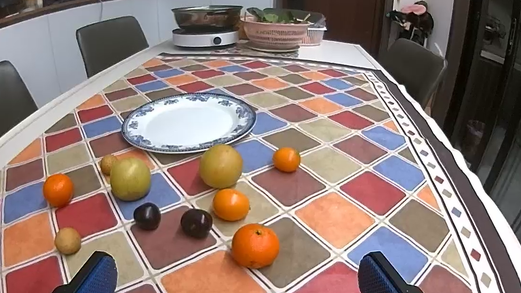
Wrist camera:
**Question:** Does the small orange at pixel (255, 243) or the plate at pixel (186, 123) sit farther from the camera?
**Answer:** the plate

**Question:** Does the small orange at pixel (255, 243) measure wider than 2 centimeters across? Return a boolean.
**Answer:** true

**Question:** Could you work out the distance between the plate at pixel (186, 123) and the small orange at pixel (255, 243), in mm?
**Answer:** 296 millimeters

